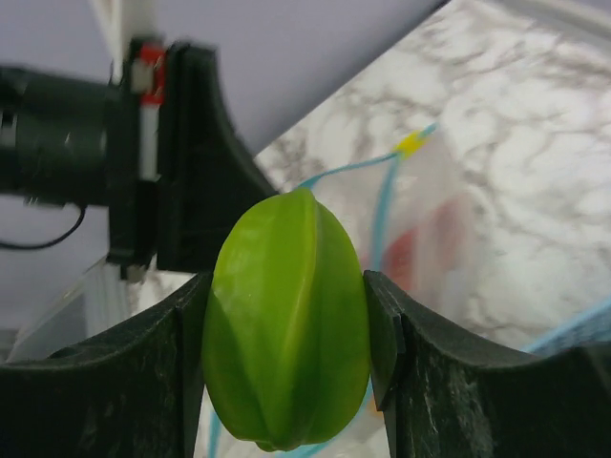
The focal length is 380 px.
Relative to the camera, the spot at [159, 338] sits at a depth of 8 cm.
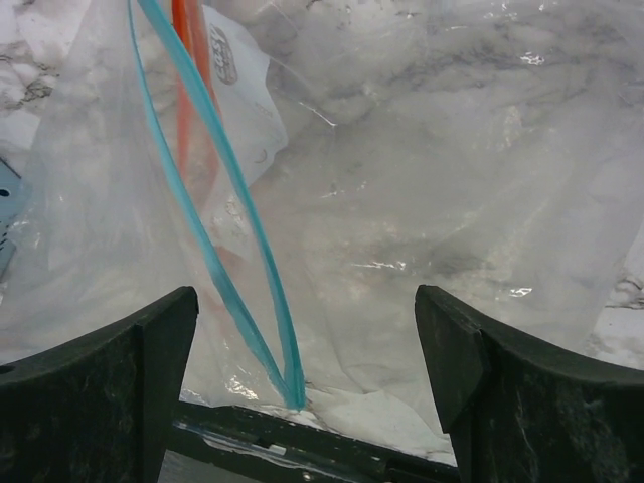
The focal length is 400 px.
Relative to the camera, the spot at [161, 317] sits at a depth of 11 cm.
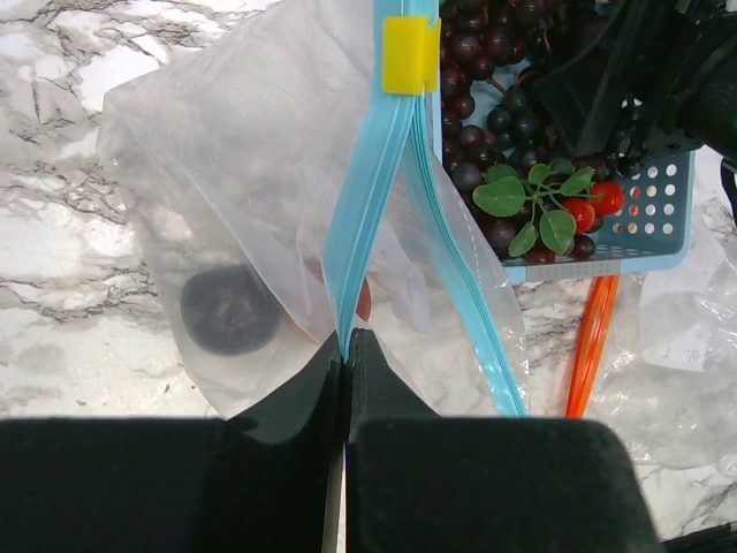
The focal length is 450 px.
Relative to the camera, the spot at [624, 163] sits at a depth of 36 cm.
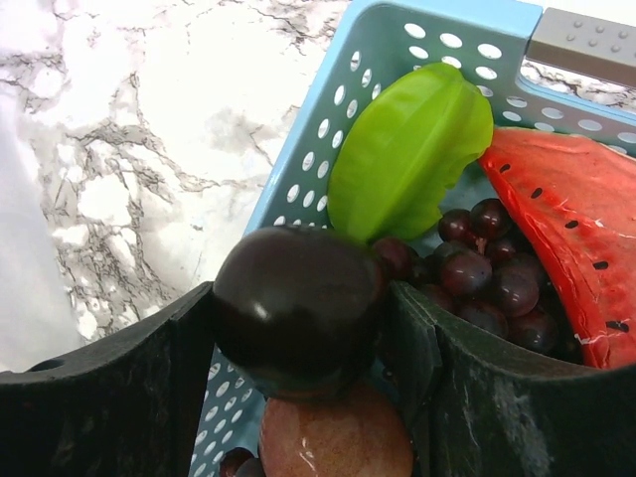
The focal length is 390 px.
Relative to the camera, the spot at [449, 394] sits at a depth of 8 cm.
